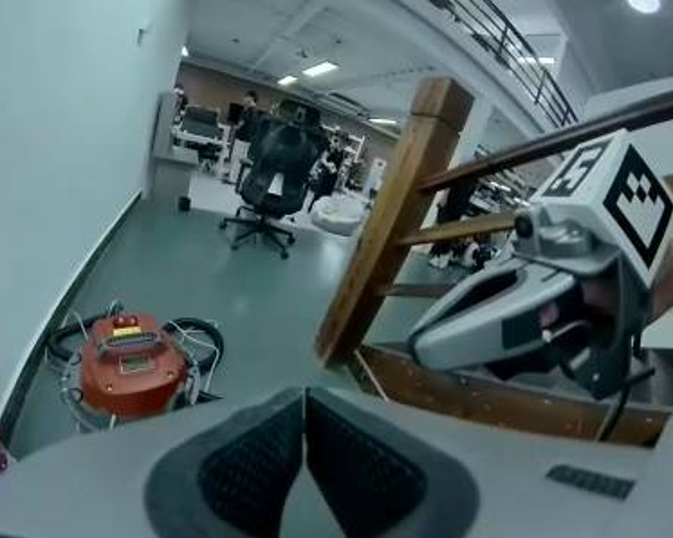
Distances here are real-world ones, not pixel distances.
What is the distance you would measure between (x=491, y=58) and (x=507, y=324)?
4.233 metres

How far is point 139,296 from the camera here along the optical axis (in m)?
1.155

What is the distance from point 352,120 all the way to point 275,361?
5.366 m

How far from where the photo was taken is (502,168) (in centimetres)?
73.8

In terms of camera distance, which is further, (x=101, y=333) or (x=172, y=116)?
(x=172, y=116)

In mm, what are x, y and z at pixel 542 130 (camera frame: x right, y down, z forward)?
(3501, -2239, 3795)

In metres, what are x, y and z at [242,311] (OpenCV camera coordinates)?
(-0.502, 0.233, 1.404)

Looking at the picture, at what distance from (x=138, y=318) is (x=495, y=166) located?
1.052 meters

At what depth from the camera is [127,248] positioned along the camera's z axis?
144.8 cm

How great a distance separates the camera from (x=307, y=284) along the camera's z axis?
77.28 inches

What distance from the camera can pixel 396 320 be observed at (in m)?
2.029

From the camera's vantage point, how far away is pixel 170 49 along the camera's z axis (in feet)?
5.692

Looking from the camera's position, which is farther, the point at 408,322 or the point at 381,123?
the point at 381,123

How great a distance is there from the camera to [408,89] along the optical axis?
4.312m

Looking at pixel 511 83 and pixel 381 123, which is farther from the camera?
pixel 381 123

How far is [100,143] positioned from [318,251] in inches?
79.06

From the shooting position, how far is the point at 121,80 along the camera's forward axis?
3.157ft

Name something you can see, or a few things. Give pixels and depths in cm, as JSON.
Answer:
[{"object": "vacuum cleaner", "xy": [127, 365], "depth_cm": 42.4}]
